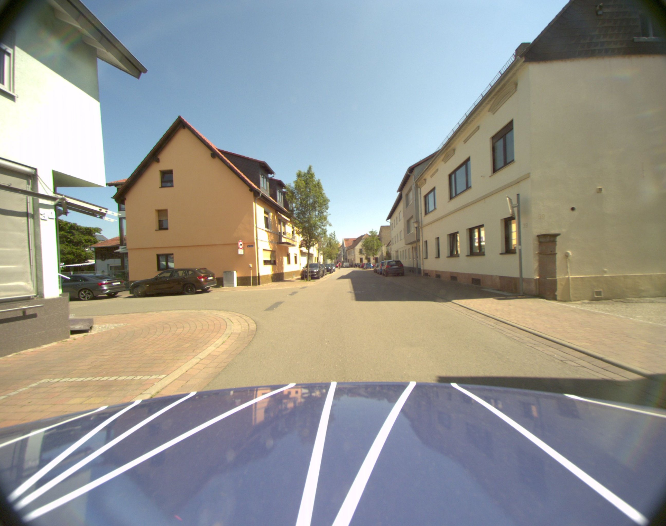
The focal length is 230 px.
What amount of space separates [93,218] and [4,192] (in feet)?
6.48

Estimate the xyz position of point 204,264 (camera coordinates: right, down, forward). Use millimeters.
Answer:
(-9072, -46, 16290)

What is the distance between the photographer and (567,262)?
26.0 feet

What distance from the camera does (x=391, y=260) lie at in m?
21.9

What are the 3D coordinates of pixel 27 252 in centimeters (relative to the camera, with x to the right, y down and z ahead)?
(-606, -25, 461)

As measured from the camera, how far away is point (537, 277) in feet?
26.3

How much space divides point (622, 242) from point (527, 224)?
295cm

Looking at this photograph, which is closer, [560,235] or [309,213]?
[560,235]

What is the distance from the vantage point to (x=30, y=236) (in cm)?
462

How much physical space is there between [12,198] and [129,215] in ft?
49.8

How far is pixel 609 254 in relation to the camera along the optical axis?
7.87m

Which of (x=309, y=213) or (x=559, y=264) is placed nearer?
(x=559, y=264)

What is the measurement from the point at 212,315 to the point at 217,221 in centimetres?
1015

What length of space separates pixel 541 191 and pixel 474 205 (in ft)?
12.5

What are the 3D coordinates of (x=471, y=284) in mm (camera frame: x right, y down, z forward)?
(5537, 763, 9446)

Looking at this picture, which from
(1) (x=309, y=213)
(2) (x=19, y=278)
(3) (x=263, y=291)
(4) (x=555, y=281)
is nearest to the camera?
(2) (x=19, y=278)

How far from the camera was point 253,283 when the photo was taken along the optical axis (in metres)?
16.0

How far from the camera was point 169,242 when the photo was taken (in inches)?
643

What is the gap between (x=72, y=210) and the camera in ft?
17.6

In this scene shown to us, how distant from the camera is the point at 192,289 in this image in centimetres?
1289

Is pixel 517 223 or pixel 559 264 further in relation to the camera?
pixel 517 223

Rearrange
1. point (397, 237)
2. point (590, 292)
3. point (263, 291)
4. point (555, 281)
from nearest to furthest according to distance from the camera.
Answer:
1. point (590, 292)
2. point (555, 281)
3. point (263, 291)
4. point (397, 237)

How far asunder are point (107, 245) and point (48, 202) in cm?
2705
